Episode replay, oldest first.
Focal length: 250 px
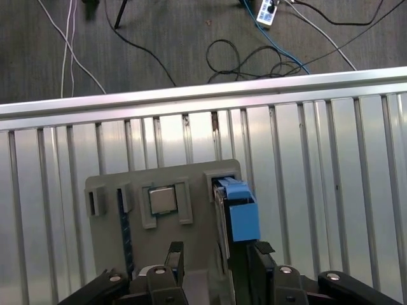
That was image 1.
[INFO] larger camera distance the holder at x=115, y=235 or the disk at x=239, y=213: The holder
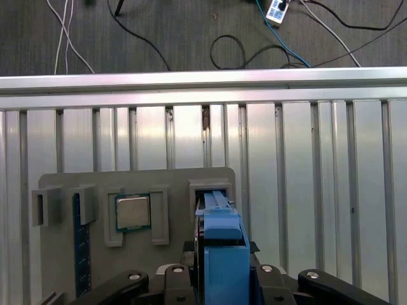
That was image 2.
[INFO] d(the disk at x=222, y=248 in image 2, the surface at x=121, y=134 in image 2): 197 millimetres
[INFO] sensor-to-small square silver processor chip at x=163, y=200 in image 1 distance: 326 millimetres
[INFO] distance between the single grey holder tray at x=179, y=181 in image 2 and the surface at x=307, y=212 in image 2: 144 millimetres
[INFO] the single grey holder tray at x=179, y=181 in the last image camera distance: 264 millimetres
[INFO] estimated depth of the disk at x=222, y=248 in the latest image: 117 millimetres
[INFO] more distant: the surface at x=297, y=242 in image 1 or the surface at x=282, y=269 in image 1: The surface at x=297, y=242 in image 1
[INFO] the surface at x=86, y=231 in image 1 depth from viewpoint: 341 millimetres
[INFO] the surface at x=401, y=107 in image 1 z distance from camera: 350 millimetres
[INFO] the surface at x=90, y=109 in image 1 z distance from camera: 351 millimetres
